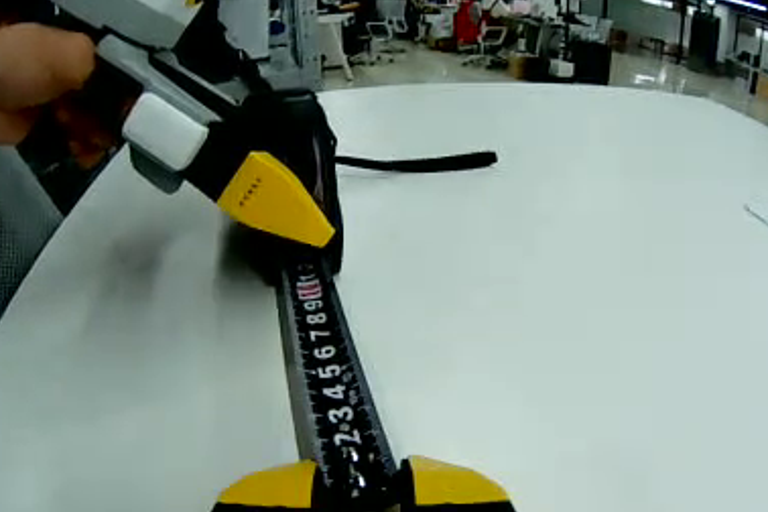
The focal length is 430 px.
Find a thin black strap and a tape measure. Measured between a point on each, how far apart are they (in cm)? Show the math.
Thin black strap: at (470, 161), depth ≈ 32.3 cm
Tape measure: at (340, 427), depth ≈ 12.6 cm
Gap across the image ≈ 15.5 cm
Depth gap = 32.3 - 12.6 = 19.7 cm
Straight-line distance = sqrt(gap across the image^2 + depth gap^2) = sqrt(15.5^2 + 19.7^2) = 25.1 cm
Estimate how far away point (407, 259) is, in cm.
22.7
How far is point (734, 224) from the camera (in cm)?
25.0
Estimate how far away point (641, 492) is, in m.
0.108
